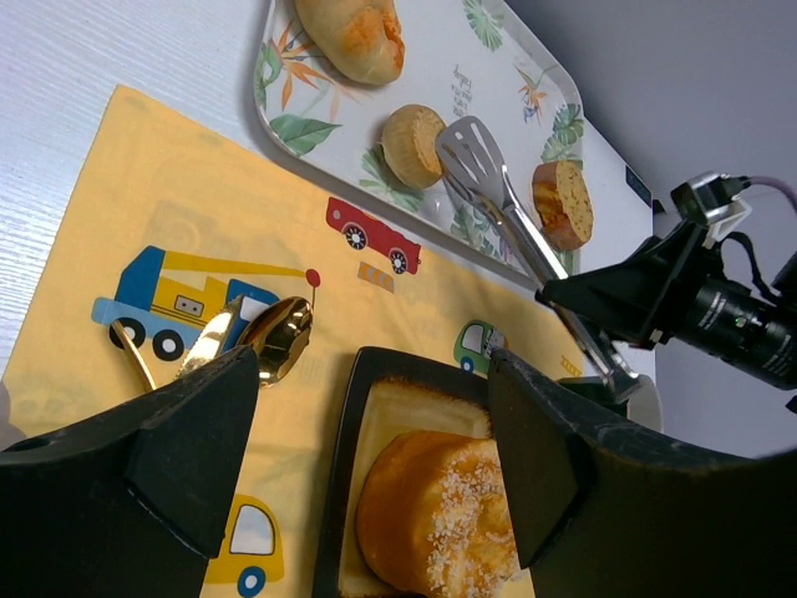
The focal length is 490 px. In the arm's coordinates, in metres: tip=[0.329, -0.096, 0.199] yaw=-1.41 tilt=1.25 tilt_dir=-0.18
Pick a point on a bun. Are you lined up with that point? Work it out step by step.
Bun: at (436, 523)
Going straight down, the gripper lands at: (158, 382)
Gap right in the picture ≈ 0.141 m
Gap up in the picture ≈ -0.082 m
Picture right, in the arm's axes = (cos(yaw), sin(yaw)) = (cos(-1.41), sin(-1.41)) = (0.160, -0.987)
Picture up, in the arm's axes = (-sin(yaw), cos(yaw)) = (0.987, 0.160)
Move = gap right × picture right + gap up × picture up = 0.141 × (0.160, -0.987) + (-0.082) × (0.987, 0.160) = (-0.058, -0.152) m
New position = tip + move = (0.329, -0.096) + (-0.058, -0.152) = (0.271, -0.248) m
Distance to move = √((-0.058)² + (-0.152)²) = 0.163 m
Lined up (within 0.02 m)? 0.163 ≥ 0.02, so no
